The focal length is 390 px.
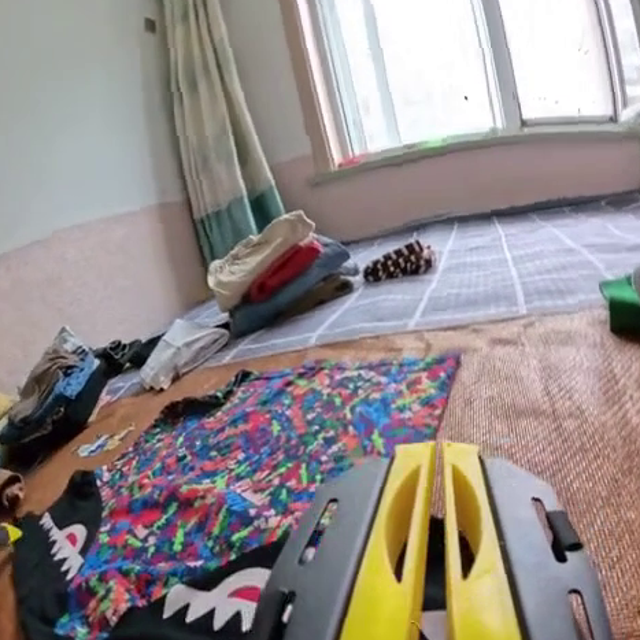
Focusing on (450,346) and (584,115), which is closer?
(450,346)

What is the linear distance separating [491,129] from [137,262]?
244.1cm

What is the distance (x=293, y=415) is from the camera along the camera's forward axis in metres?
0.611

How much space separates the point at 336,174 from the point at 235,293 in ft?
5.782

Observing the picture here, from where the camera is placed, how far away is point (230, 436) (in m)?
0.621

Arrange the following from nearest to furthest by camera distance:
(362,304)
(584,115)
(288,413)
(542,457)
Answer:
(542,457)
(288,413)
(362,304)
(584,115)

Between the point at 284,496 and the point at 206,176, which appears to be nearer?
the point at 284,496

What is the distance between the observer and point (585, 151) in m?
2.084

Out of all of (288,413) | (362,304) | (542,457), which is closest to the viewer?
(542,457)

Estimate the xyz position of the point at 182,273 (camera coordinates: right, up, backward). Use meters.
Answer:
(-0.959, 0.358, -2.780)

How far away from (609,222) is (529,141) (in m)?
1.018

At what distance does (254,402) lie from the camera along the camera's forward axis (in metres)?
0.726

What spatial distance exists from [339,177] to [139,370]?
1.849 meters

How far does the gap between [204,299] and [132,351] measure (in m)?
1.214

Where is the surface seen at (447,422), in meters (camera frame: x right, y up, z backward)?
(0.159, -0.126, -0.458)

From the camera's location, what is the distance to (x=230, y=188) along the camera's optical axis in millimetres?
2637

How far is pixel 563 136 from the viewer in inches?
83.58

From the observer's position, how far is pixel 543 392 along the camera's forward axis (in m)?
0.439

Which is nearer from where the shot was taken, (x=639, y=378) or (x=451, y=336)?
(x=639, y=378)

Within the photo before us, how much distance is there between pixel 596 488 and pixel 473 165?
2.527m

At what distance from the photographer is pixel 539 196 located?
89.31 inches

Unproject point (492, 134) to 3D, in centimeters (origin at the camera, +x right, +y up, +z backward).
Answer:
(101.0, 129.7, -235.2)

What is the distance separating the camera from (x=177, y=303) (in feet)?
8.743
